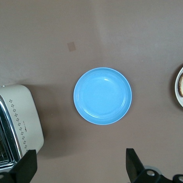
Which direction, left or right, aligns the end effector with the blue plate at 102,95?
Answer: right
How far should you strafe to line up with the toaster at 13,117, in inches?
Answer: 7.6 inches to the left
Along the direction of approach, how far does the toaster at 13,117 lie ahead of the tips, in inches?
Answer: about 8.7 inches
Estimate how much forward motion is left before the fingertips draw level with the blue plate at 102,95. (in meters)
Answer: about 0.371 meters
